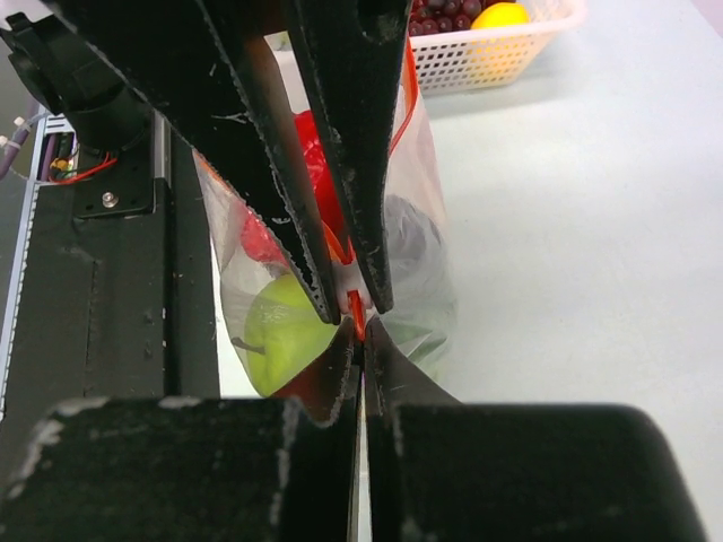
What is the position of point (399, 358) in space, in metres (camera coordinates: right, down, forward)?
(0.008, 0.021, 0.104)

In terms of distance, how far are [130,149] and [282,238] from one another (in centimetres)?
42.3

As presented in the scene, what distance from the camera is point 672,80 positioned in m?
0.56

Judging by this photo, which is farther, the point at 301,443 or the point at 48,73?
the point at 48,73

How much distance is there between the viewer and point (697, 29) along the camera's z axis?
0.61 m

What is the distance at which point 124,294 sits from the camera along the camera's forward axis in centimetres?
39.2

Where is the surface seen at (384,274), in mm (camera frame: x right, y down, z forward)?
(6, 2, 130)

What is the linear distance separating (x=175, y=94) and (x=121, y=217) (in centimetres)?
40.3

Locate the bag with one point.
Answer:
(419, 243)

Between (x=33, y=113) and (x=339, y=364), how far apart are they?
0.56 meters

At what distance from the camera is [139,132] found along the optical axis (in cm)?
45.6

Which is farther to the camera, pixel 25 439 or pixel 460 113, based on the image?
pixel 460 113

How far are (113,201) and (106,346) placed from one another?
0.14 metres

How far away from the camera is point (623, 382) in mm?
376

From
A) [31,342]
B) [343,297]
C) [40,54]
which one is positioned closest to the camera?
[343,297]

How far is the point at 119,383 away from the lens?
1.172 feet

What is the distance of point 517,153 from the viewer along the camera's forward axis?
486 mm

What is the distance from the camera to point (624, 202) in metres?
0.46

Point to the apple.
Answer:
(282, 328)
